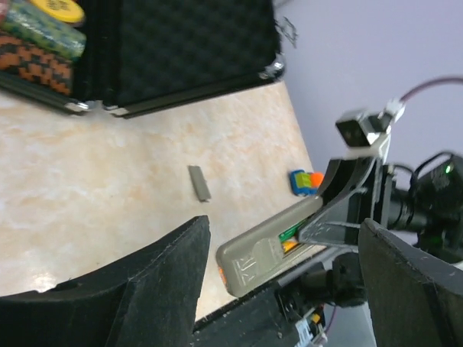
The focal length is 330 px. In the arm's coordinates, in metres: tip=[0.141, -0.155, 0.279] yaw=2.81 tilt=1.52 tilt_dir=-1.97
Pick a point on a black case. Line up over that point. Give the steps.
Black case: pixel (177, 53)
Going straight down, the gripper lands at: (24, 311)
Error right in the image ≈ 0.005 m
Error up in the image ≈ 0.277 m
Image right, in the arm's axes = (cos(yaw), sin(yaw)) = (cos(2.81), sin(2.81)) = (-0.946, 0.326)
Image up, in the arm's axes = (-sin(yaw), cos(yaw)) = (-0.326, -0.946)
Move = error right · image right + error up · image up = 0.005 · (-0.946, 0.326) + 0.277 · (-0.326, -0.946) = (-0.095, -0.260) m
New position = tip + move = (0.141, -0.155) + (-0.095, -0.260) = (0.046, -0.415) m
Distance to move = √((-0.095)² + (-0.260)²) = 0.277 m
Lined up before moving (within 0.02 m)? 0.277 ≥ 0.02, so no
